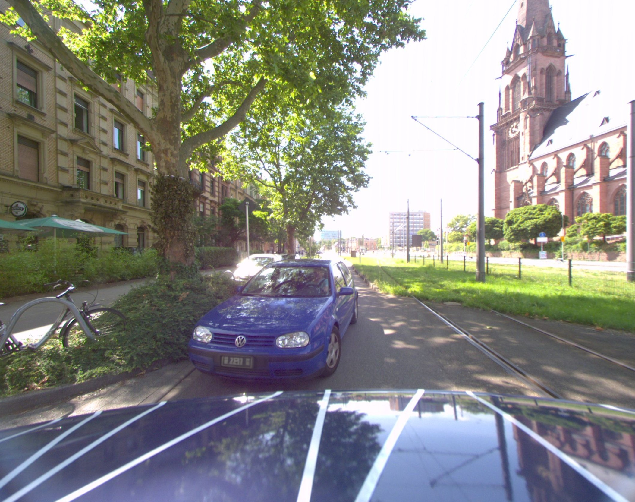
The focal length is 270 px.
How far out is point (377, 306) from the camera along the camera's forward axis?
26.9 feet

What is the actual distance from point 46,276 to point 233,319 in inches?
392

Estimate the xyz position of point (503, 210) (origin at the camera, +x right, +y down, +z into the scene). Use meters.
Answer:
(45.95, -10.02, 65.79)

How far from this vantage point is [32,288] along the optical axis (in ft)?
30.4

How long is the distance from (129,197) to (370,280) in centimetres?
1979

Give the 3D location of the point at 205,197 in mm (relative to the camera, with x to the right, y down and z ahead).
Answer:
(-13399, -6491, 33834)

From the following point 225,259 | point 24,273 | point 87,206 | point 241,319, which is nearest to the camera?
point 241,319

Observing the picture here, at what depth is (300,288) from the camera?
597 centimetres

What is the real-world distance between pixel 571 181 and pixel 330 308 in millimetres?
61518

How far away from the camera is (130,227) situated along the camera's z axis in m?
21.8

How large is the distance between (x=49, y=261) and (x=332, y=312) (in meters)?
10.9

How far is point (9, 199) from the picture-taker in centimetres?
1382

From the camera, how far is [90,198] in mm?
17034

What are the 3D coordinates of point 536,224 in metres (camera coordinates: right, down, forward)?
(30.41, -3.67, 36.74)

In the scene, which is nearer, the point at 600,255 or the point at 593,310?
the point at 593,310

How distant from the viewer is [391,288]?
11.3 meters

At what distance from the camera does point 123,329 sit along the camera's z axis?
4.25 m

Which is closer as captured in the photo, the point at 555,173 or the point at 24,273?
the point at 24,273

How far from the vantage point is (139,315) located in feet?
15.1

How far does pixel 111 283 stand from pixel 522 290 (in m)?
16.6

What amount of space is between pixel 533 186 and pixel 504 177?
10361 millimetres

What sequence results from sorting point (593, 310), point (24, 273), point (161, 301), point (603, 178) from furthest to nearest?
point (603, 178)
point (24, 273)
point (593, 310)
point (161, 301)

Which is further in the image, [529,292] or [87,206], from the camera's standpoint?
[87,206]
